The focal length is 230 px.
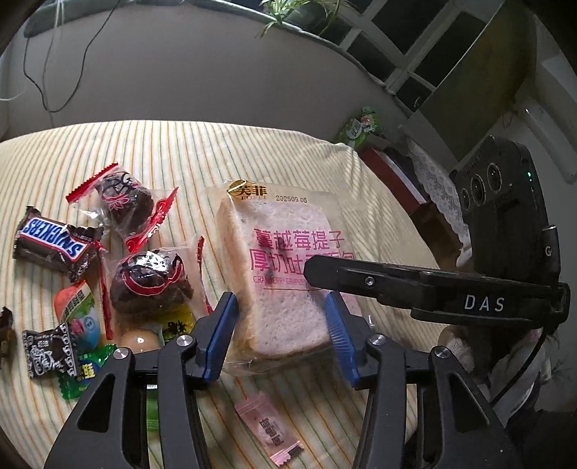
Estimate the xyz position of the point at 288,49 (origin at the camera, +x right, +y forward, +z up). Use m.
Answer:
(0.005, 0.464, 0.510)

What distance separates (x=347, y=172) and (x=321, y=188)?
0.097 meters

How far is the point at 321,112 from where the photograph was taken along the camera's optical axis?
722 mm

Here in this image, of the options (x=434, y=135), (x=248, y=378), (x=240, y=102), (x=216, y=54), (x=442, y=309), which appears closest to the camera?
(x=442, y=309)

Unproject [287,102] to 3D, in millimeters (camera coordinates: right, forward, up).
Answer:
(-2, 629, 423)

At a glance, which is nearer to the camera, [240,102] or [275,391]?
[275,391]

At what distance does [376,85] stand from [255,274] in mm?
907

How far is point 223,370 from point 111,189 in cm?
13.0

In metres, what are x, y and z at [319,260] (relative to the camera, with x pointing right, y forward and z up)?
(0.017, 0.121, -0.014)

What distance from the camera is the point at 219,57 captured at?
408mm

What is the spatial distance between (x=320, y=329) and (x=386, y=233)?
8.63 inches

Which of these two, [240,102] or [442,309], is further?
[240,102]

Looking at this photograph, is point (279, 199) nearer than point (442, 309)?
No

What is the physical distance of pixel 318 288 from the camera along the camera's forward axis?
0.129 meters

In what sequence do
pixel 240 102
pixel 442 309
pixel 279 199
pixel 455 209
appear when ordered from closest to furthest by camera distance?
pixel 442 309 → pixel 279 199 → pixel 240 102 → pixel 455 209

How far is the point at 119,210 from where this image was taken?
105 millimetres

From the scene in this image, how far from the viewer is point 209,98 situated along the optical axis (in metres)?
0.498

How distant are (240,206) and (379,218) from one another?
233 mm

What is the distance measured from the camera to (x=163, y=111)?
457mm

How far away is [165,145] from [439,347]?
0.264m

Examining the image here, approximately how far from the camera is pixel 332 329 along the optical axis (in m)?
0.101

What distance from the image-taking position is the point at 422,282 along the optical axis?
7.6 centimetres

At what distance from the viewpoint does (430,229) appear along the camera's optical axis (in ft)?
4.117
